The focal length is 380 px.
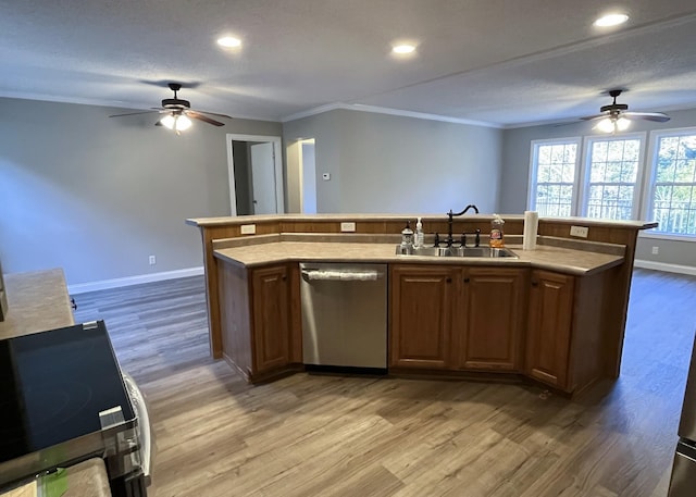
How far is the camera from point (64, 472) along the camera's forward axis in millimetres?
723

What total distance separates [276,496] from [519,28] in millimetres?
3242

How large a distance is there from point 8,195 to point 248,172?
3.97 metres

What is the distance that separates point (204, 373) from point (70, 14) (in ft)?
8.37

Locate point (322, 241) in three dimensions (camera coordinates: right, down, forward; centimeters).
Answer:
(-22, -6, 332)

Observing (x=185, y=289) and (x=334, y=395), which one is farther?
(x=185, y=289)

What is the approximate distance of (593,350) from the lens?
8.63 ft

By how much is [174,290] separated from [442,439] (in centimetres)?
416

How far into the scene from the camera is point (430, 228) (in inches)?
126

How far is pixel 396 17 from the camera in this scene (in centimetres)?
249

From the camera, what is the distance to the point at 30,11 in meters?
2.31

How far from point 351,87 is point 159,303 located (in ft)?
11.2

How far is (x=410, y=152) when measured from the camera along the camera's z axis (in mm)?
6336

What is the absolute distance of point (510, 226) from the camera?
3.16m

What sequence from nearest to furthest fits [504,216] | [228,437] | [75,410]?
1. [75,410]
2. [228,437]
3. [504,216]

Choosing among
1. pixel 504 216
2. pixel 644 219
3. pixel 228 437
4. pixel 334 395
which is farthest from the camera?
pixel 644 219

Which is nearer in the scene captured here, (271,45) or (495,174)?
(271,45)

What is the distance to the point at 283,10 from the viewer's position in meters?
2.35

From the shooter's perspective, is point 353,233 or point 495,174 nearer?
point 353,233

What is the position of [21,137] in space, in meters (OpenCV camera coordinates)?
(-3.86, -1.31, 4.52)

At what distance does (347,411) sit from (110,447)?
1.78 metres

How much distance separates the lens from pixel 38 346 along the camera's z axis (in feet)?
3.89

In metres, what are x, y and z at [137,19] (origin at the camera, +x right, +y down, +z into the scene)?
(-1.35, -1.47, 2.46)
